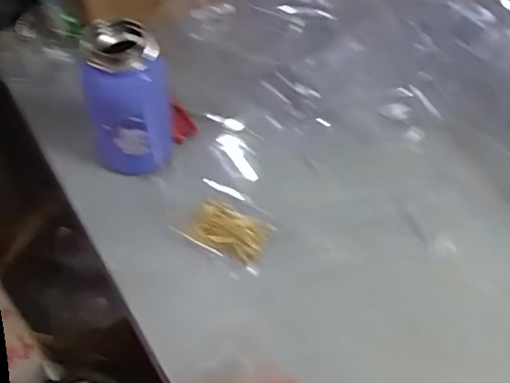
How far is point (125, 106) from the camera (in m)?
0.474
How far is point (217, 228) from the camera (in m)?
0.501
